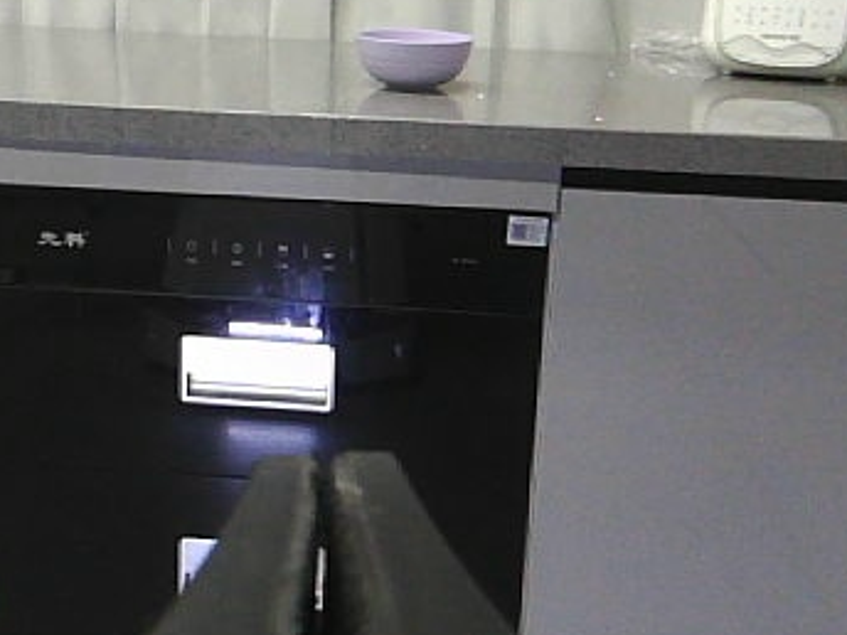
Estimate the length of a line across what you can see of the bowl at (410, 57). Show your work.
Physical span ≈ 11.4 cm
Edges: (360, 57), (466, 57)
Apparent span = 466 − 360 = 106 px
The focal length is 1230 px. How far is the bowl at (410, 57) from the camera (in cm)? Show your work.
Distance from the camera = focal length × physical span ÷ apparent span = 1230 × 11.4 ÷ 106 = 132.3 cm
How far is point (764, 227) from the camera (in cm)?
119.0
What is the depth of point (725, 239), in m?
1.20
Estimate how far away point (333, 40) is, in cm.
177.9
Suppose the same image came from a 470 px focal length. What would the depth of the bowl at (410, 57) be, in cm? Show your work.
Distance from the camera = focal length × physical span ÷ apparent span = 470 × 11.4 ÷ 106 = 50.5 cm
